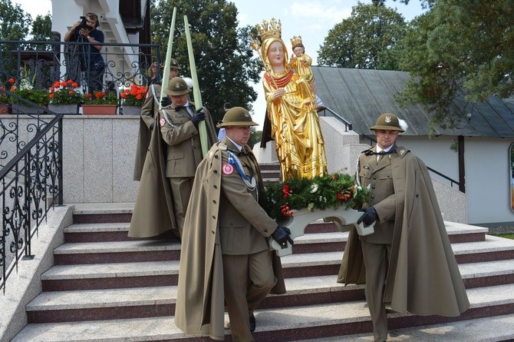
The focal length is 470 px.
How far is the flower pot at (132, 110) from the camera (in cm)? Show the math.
Edges: (121, 110), (140, 110)
Real size ≈ 36.0 cm
Apparent size = 140 − 121 = 19 px
Depth = focal length × real size / apparent size = 470 × 36.0 / 19 = 890.5 cm
